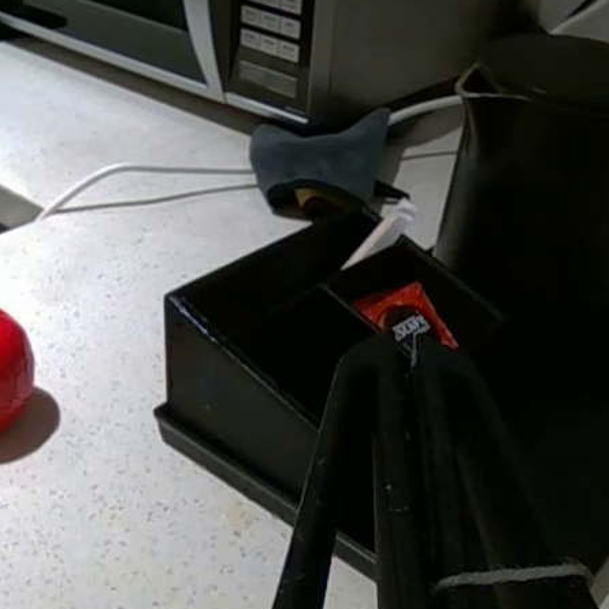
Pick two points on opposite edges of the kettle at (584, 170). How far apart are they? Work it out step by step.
True size: about 16.1 cm
Endpoints: (565, 317), (602, 43)
Size in the image = sqrt((602 - 565)^2 + (317 - 43)^2) = 276 px
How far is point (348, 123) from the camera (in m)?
0.82
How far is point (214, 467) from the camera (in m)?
0.48
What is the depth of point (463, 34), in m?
0.92
